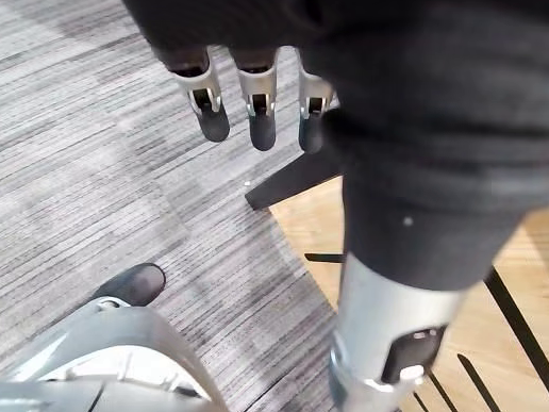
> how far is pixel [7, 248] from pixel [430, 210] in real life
It comes to 69 cm.
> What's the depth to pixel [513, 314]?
Roughly 26 cm from the viewpoint.
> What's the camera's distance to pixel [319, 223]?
About 44 cm.
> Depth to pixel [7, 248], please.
Somewhere near 56 cm.
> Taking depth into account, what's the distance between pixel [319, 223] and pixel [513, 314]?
Straight line: 24 cm.
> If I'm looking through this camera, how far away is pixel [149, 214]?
About 63 cm from the camera.
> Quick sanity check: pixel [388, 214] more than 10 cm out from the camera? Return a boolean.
False
